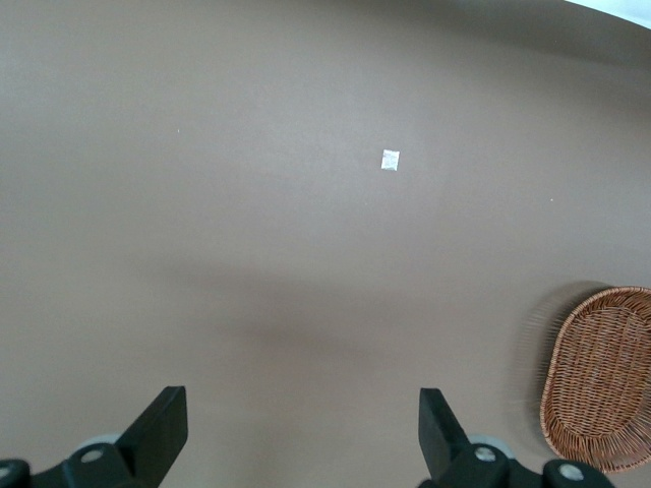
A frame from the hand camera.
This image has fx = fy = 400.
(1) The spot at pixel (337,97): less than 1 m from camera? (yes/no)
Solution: Yes
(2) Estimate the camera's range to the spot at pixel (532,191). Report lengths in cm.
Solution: 60.1 cm
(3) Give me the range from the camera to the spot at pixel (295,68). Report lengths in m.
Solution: 0.562 m
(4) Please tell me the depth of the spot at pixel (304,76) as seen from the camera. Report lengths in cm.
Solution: 56.4 cm
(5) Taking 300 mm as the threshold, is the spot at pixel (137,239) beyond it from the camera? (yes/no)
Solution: Yes
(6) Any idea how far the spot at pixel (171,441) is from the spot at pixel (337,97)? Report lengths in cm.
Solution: 53.1 cm
